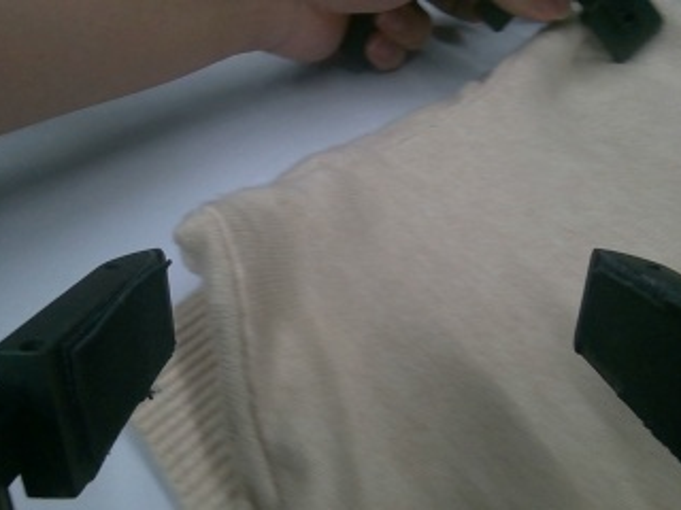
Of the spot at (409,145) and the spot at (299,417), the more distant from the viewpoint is the spot at (409,145).
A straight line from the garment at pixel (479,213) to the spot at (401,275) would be 4.0 cm long.
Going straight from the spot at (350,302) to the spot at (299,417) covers 3.8 cm.
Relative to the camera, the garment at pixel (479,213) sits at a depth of 16.7 cm.
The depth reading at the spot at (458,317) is 14.2 cm.
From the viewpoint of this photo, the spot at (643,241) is 15.8 cm away.
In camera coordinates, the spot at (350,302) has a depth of 14.5 cm.
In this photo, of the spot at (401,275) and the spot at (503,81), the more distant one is the spot at (503,81).
